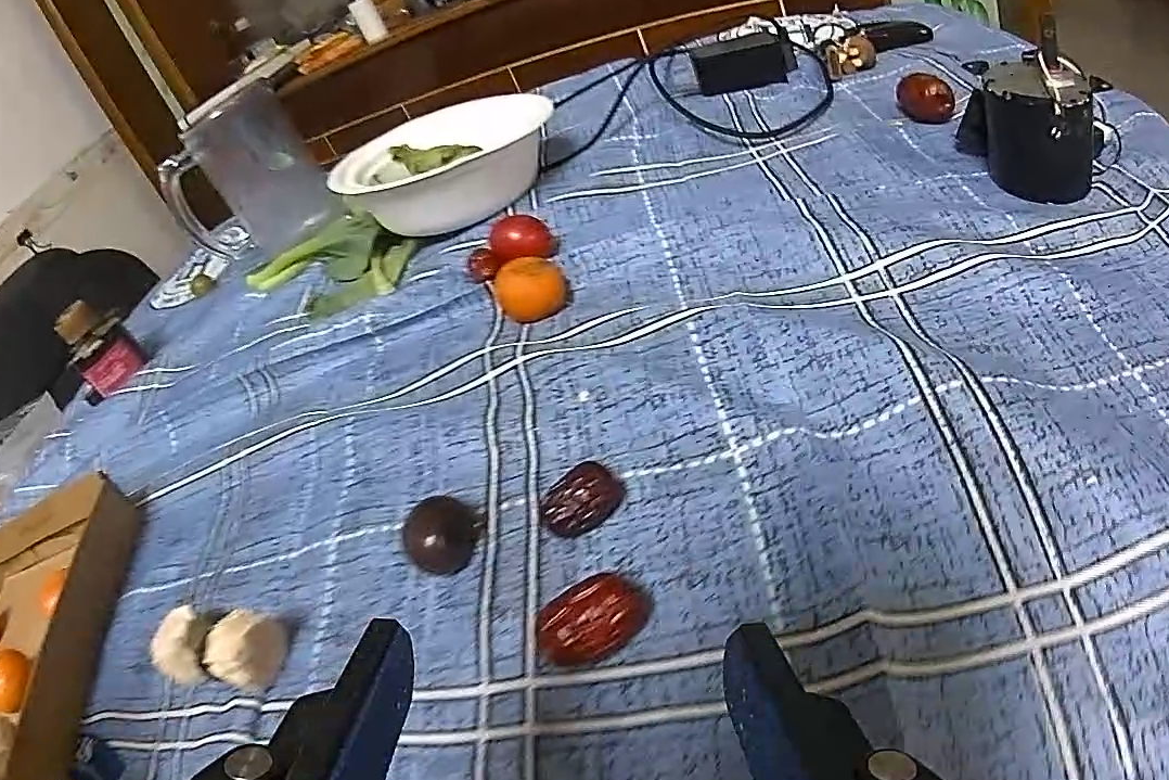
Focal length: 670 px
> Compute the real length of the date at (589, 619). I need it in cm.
3.2 centimeters
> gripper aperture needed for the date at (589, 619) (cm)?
2.1 centimeters
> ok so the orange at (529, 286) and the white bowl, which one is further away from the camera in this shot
The white bowl
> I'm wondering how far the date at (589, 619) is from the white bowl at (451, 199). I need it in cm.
28.5 centimeters
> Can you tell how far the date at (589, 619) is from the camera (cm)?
17.5 centimeters
